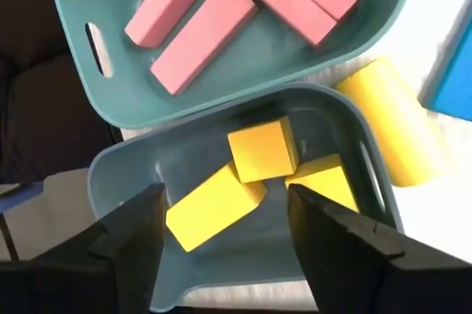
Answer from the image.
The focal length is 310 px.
If the yellow cylinder at x=409, y=140 slid steadily leftward across the picture while the yellow block at x=223, y=200 stayed put, would their side-to-side gap shrink at first?
Yes.

If the yellow cylinder at x=409, y=140 were stacked directly on top of the yellow block at x=223, y=200, which way would the yellow cylinder at x=409, y=140 have to shift sideways in the image: left or right?
Left.

Which side of the image is free of the blue block at x=466, y=95, right or left?
Left.

